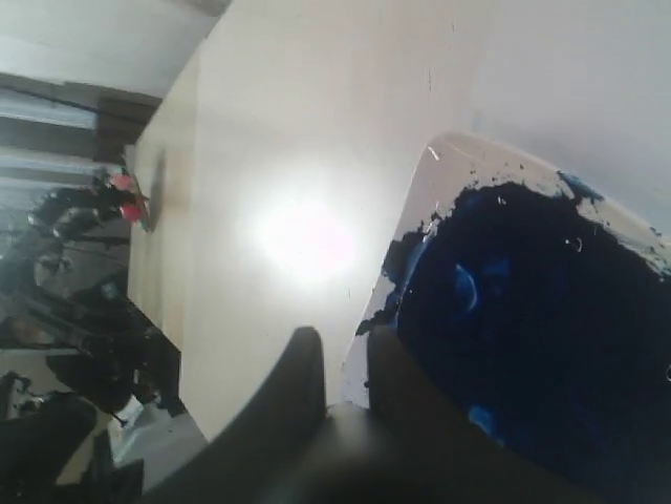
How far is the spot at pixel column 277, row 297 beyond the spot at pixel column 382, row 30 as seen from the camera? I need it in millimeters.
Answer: 187 mm.
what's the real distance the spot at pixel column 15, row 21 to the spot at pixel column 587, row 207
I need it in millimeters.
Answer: 1758 mm.
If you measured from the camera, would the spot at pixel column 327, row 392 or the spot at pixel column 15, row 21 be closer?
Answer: The spot at pixel column 327, row 392.
